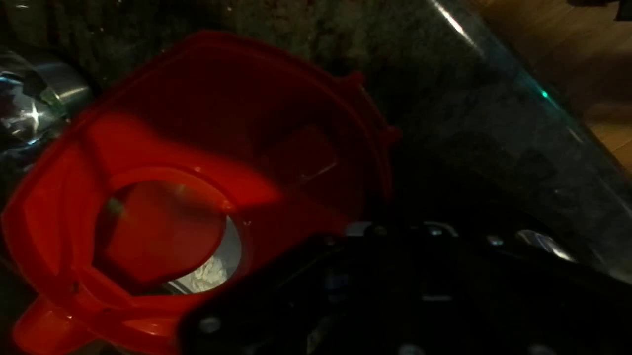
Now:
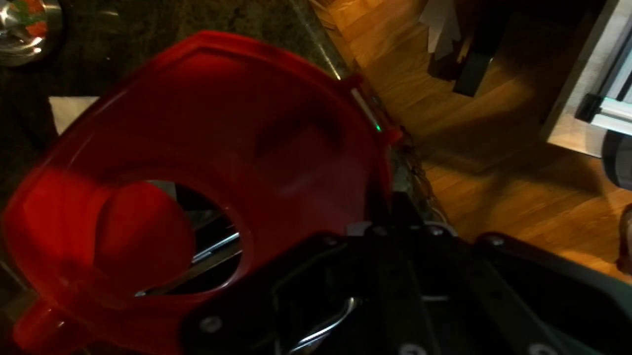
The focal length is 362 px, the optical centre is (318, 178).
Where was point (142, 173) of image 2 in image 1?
moved
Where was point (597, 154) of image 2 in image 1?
out of view
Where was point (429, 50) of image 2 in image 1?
out of view
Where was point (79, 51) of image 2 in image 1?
hidden
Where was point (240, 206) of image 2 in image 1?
moved
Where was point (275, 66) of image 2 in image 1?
moved
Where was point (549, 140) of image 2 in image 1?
out of view
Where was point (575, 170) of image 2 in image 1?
out of view
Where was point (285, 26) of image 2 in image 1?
[408, 14]
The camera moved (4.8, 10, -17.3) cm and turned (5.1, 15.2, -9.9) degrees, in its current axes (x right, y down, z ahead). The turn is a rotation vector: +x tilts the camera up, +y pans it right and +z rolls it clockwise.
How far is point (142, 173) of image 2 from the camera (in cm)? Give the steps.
Same point in image 1: it moved, so can't triangulate
Estimated depth ≈ 17.7 cm
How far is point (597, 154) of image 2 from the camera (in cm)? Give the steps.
Same point in image 1: out of view, so can't triangulate
Estimated depth ≈ 53.6 cm
